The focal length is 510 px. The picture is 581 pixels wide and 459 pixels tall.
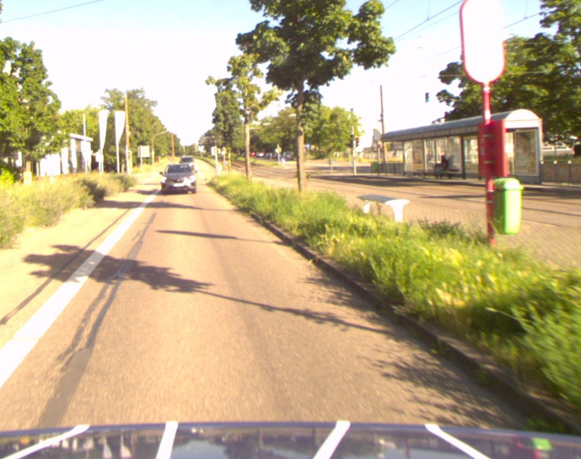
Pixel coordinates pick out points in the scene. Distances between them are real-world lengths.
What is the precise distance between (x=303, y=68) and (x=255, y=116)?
10705mm

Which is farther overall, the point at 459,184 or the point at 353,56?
the point at 459,184

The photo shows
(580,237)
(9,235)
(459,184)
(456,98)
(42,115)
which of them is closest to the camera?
(9,235)

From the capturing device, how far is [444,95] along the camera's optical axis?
178 ft

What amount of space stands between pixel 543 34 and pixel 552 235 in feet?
115

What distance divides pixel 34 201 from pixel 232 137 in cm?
2345

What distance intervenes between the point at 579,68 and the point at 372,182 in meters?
19.9

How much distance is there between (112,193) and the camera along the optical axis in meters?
23.5

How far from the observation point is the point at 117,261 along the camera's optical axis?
8386 millimetres

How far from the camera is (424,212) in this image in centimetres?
1419

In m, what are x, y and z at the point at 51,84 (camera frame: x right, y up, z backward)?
(-18.07, 10.83, -34.53)

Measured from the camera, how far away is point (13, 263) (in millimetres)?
8060

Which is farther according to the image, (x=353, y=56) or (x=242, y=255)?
(x=353, y=56)

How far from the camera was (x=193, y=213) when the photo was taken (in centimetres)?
1650

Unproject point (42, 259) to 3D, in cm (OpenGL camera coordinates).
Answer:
(-445, -58, -844)

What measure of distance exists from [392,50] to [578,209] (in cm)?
649

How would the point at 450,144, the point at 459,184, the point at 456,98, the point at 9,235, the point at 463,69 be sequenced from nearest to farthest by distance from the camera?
the point at 463,69
the point at 9,235
the point at 459,184
the point at 450,144
the point at 456,98

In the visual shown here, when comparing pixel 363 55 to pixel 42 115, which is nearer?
pixel 363 55

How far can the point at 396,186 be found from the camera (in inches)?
1077

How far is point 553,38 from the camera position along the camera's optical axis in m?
38.5

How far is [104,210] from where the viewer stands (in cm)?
1767

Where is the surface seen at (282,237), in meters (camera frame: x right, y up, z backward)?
(-0.28, -0.14, -10.73)

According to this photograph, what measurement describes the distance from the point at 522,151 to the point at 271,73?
13.5 metres
